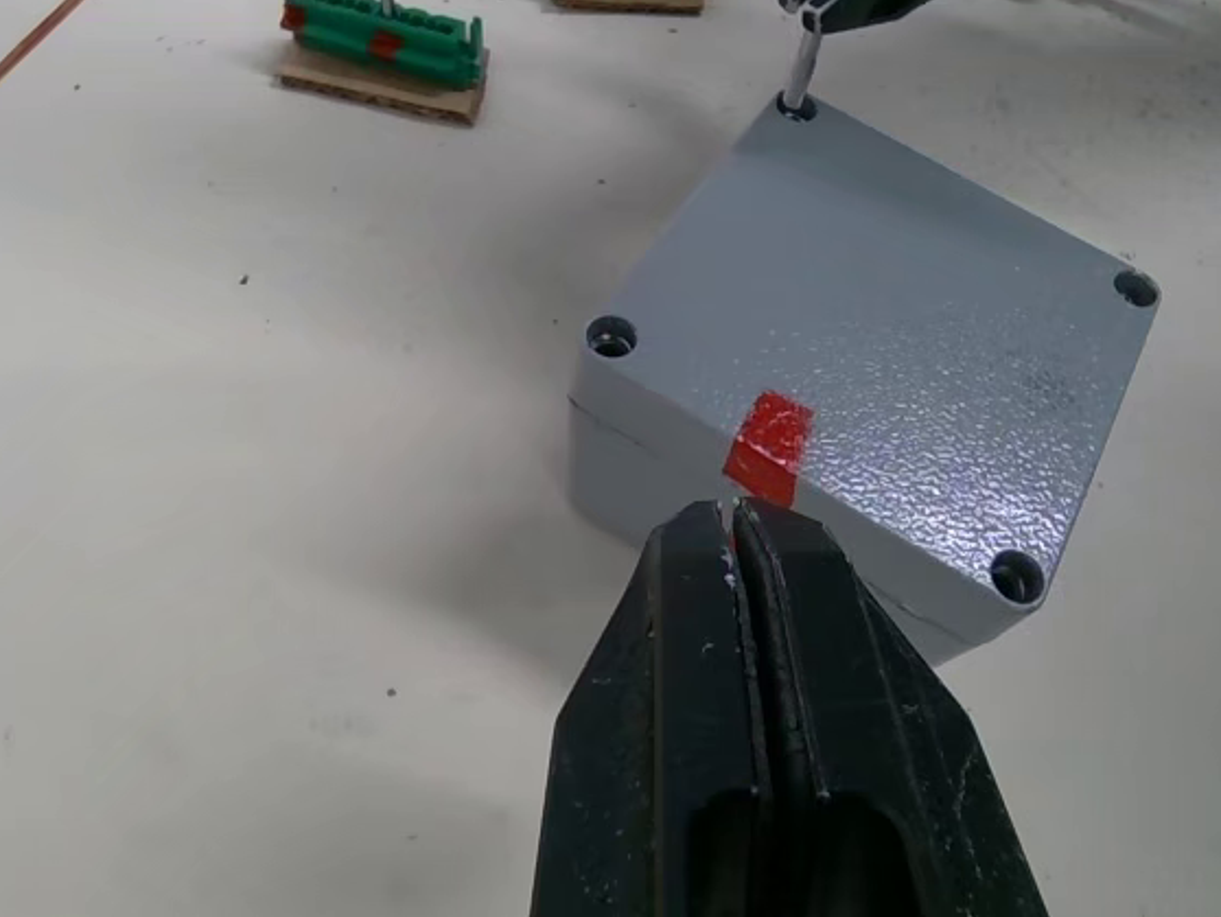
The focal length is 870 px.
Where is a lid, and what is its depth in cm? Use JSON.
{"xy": [906, 349], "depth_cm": 13.7}
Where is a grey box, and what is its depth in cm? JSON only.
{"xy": [646, 471], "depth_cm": 14.5}
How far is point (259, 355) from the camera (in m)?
0.185
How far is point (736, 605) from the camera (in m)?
0.074
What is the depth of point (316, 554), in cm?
16.6
